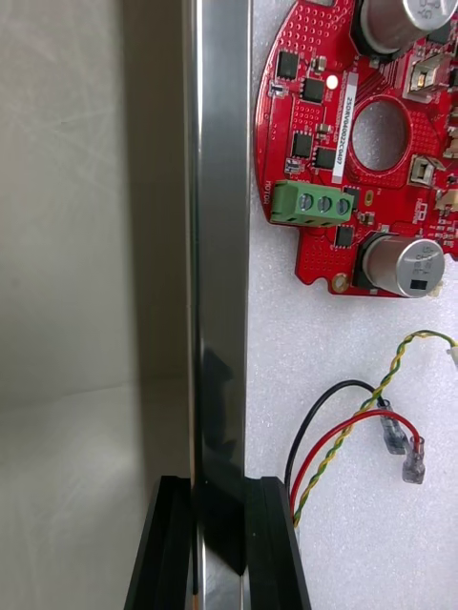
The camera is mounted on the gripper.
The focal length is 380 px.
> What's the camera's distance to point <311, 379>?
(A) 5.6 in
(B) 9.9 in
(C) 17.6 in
A
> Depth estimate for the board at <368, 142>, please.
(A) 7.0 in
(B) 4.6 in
B
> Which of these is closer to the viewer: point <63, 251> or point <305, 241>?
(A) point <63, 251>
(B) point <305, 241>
A
